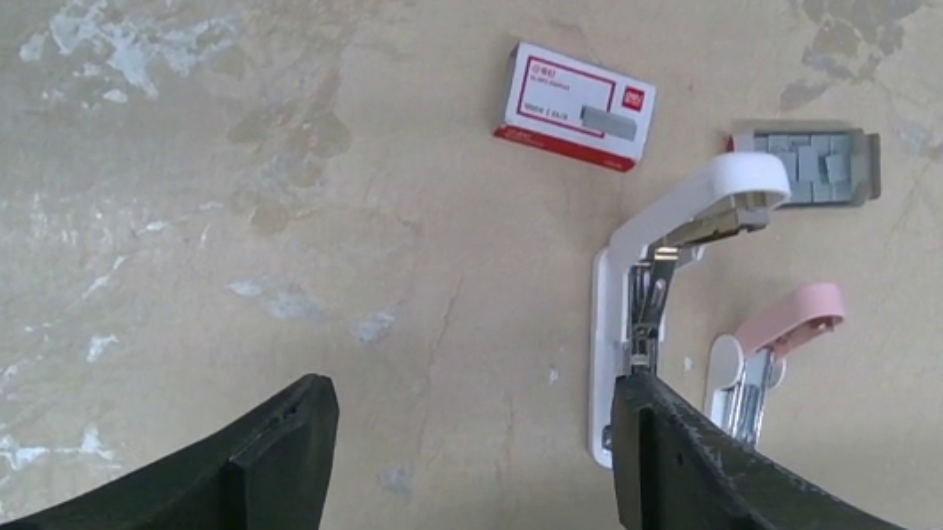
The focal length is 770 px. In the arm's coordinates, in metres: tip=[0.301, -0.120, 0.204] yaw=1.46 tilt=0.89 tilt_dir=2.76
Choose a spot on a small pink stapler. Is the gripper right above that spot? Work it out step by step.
Small pink stapler: at (746, 365)
Going straight down, the gripper lands at: (363, 325)
Gap right in the picture: about 0.178 m
Gap up in the picture: about -0.021 m
Picture right, in the arm's axes = (cos(yaw), sin(yaw)) = (cos(1.46), sin(1.46)) = (0.111, 0.994)
Picture up, in the arm's axes = (-sin(yaw), cos(yaw)) = (-0.994, 0.111)
Move = gap right * picture right + gap up * picture up = 0.178 * (0.111, 0.994) + (-0.021) * (-0.994, 0.111) = (0.041, 0.175) m
Goal = tip + move = (0.301, -0.120) + (0.041, 0.175) = (0.342, 0.055) m
Distance to move = sqrt(0.041^2 + 0.175^2) = 0.180 m
Lined up (within 0.02 m)? 0.180 >= 0.02, so no
